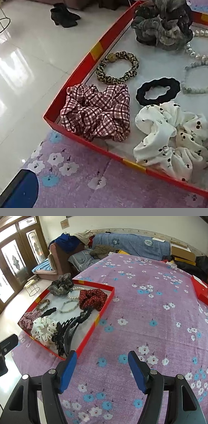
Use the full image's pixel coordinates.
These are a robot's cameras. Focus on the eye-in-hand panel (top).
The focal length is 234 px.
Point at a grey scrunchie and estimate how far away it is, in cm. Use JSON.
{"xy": [164, 23], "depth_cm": 31.8}
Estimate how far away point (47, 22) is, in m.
1.90
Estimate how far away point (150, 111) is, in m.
0.23
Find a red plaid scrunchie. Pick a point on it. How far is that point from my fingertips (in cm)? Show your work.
Where the fingertips would meet: at (137, 164), depth ≈ 13.1 cm
Red plaid scrunchie: at (97, 114), depth ≈ 25.2 cm
Forward = object depth - fingertip depth = 25.2 - 13.1 = 12.1 cm
Right of the fingertips ≈ -4.3 cm
Down from the fingertips ≈ -2.3 cm
Total distance = sqrt(forward^2 + right^2 + down^2) = sqrt(12.1^2 + (-4.3)^2 + (-2.3)^2) = 13.0 cm
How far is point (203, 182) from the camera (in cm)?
22.9
